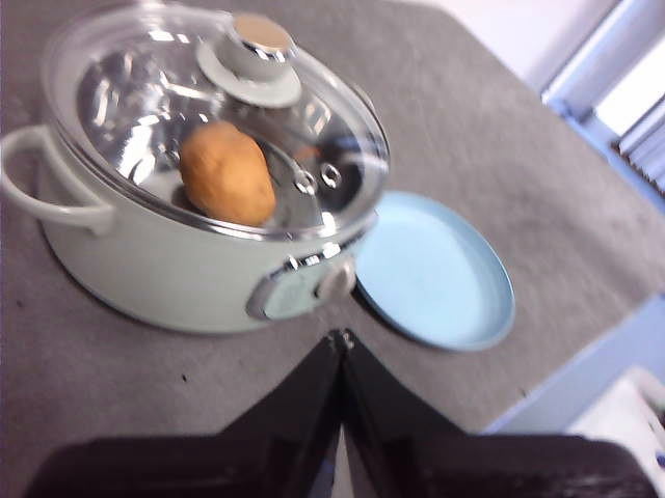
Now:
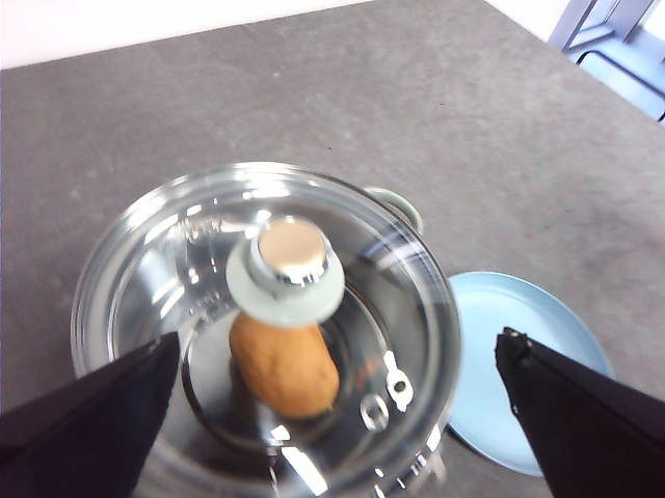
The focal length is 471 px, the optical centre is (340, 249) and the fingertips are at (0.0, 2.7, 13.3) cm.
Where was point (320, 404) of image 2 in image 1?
[255, 212]
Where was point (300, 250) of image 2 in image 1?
[268, 39]
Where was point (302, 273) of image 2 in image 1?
[267, 51]
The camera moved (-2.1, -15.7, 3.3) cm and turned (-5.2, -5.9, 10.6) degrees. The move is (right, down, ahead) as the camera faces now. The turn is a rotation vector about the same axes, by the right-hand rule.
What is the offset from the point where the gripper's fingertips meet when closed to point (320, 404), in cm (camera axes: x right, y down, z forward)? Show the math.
Same point in image 1: (255, 212)
Lens distortion: small
Corrected for the turn = (255, 212) rotated by (5.2, 5.9, -10.6) degrees = (294, 181)
Parallax in y = 181 − 404 = -223 px
Pixels from centre = 181 − 249 = -68 px
Depth = (focal length × move down − pixels from centre × move ahead) / parallax = (471 × (-15.7) − (-68) × 3.3) / (-223) = (-7394.7 − (-224.4)) / (-223) = -7170.3 / (-223) = 32.2 cm
Right of the camera = (x − centre x) × depth / focal length = (320 − 340) × 32.2 / 471 = -1.4 cm
Down from the camera = (y − centre y) × depth / focal length = (404 − 249) × 32.2 / 471 = 10.6 cm
Offset = (right, down, depth) − fingertips = (-1.4, 10.6, 32.2) − (0.0, 2.7, 13.3) = (-1.4, 7.9, 18.9) cm
Between the fingers? no
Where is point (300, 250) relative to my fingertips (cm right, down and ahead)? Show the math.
Same point in image 1: (268, 39)
Lens distortion: small
Corrected for the turn = (268, 39) rotated by (5.2, 5.9, -10.6) degrees = (272, 2)
Parallax in y = 2 − 250 = -248 px
Pixels from centre = 2 − 249 = -247 px
Depth = (focal length × move down − pixels from centre × move ahead) / parallax = (471 × (-15.7) − (-247) × 3.3) / (-248) = (-7394.7 − (-815.1)) / (-248) = -6579.6 / (-248) = 26.5 cm
Right of the camera = (x − centre x) × depth / focal length = (300 − 340) × 26.5 / 471 = -2.3 cm
Down from the camera = (y − centre y) × depth / focal length = (250 − 249) × 26.5 / 471 = 0.1 cm
Offset = (right, down, depth) − fingertips = (-2.3, 0.1, 26.5) − (0.0, 2.7, 13.3) = (-2.3, -2.6, 13.2) cm
Between the fingers? no
